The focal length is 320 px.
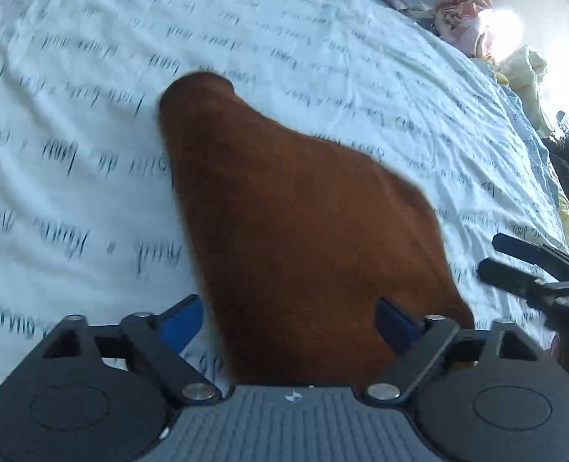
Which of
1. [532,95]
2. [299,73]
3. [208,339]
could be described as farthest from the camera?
[532,95]

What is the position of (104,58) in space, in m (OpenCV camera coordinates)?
(-0.176, -0.166, 0.236)

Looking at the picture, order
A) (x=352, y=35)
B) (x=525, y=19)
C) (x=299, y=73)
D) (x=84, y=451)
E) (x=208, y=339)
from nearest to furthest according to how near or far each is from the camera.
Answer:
(x=84, y=451), (x=208, y=339), (x=299, y=73), (x=352, y=35), (x=525, y=19)

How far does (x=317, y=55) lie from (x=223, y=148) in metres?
0.262

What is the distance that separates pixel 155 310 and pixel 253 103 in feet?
0.688

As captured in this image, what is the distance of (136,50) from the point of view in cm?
25.6

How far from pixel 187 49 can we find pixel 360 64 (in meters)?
0.249

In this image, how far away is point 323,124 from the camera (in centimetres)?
31.5

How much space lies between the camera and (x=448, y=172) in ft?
1.204

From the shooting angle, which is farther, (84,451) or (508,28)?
(508,28)

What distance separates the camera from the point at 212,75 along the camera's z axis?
0.759ft

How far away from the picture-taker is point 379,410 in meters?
0.055

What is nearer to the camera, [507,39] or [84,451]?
[84,451]

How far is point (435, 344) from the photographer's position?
7.6 cm

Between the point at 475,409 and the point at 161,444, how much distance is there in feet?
0.206

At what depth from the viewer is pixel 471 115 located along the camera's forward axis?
1.590 ft

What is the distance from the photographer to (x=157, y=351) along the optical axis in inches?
2.88

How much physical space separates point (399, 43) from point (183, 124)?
489 mm

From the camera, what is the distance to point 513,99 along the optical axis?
608mm

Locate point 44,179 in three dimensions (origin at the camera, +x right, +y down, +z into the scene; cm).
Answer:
(-17.5, -3.6, 17.8)

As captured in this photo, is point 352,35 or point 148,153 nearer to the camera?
point 148,153

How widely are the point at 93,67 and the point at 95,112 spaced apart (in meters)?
0.061

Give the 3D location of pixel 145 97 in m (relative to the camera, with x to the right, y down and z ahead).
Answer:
(-0.123, -0.116, 0.240)
